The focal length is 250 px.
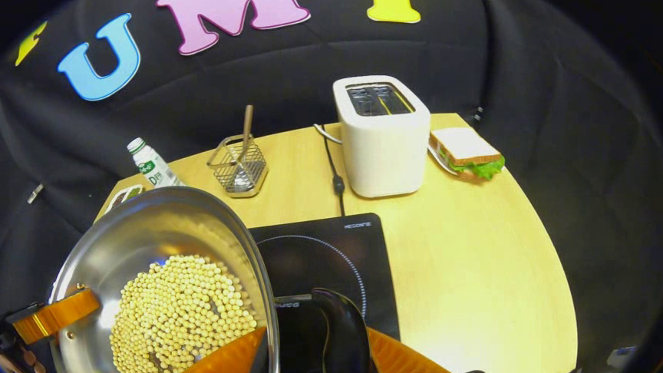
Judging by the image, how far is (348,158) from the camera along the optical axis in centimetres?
39.2

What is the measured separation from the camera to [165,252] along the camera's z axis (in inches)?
7.90

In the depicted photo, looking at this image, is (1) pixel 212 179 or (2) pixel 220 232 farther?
(1) pixel 212 179

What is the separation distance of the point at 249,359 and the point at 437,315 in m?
0.264

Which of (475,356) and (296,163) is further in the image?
(296,163)

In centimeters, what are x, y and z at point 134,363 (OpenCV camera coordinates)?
(-17.9, 17.5, 11.0)

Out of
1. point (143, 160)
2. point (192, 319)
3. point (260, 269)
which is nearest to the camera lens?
point (260, 269)

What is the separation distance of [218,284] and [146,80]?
764 mm

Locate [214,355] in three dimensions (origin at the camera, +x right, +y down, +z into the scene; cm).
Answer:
(-5.4, 8.8, 7.9)

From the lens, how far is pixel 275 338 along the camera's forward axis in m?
0.091

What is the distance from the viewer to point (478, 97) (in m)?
0.781

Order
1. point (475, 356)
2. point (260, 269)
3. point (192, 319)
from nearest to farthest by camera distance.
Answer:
point (260, 269) → point (192, 319) → point (475, 356)

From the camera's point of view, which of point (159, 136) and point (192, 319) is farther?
point (159, 136)

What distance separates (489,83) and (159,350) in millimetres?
1129

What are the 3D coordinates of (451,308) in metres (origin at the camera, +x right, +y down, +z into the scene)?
(0.163, 0.171, 0.257)

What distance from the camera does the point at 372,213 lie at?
34.0 centimetres

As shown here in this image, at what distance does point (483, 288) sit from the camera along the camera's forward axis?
0.266 meters

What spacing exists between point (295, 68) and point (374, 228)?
582 millimetres

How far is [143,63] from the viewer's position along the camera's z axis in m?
0.489

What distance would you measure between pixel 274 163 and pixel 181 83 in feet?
1.462

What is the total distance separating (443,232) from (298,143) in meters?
0.416

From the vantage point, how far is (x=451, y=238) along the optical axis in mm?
338

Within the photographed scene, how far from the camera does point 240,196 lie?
1.640 feet
